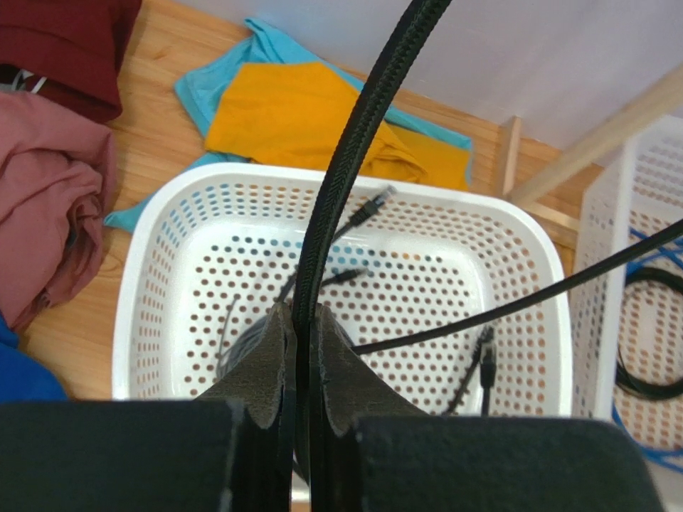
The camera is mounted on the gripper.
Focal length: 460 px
- the surface at <87, 377> or the surface at <353, 171> nearer camera: surface at <353, 171>
- the surface at <354, 124> or the white perforated plastic basket at <156, 214> nearer camera: surface at <354, 124>
- the surface at <509, 172> or the surface at <89, 388> nearer camera: surface at <89, 388>
- the surface at <43, 336> or the surface at <438, 119> nearer camera: surface at <43, 336>
- Euclidean the surface at <353, 171>–the white perforated plastic basket at <156, 214> (inches): 10.3
